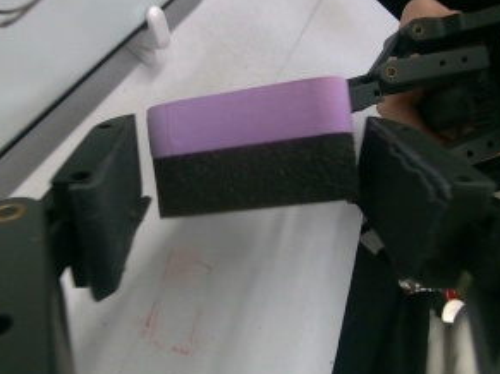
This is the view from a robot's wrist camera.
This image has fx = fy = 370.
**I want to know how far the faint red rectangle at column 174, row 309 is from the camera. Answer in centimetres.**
~17.8 centimetres

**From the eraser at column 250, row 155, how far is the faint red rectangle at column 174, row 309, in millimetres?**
~109 millimetres

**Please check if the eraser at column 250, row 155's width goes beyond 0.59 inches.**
Yes

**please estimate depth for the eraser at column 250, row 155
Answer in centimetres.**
~10.0 centimetres

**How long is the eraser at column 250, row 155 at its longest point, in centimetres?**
~5.4 centimetres

